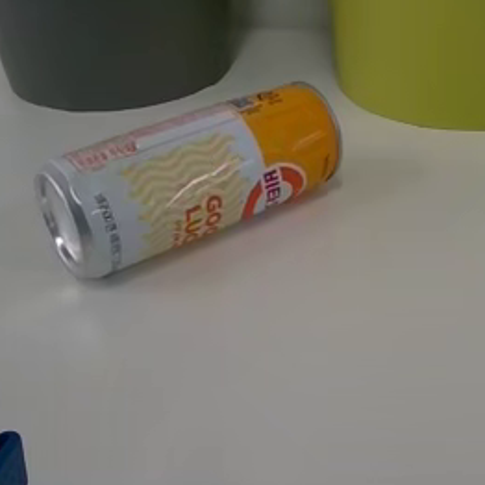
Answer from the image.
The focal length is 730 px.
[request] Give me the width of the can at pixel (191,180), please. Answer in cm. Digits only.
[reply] 5.5
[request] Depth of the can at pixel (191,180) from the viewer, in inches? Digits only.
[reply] 12.0
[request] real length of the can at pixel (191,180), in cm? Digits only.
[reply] 13.7
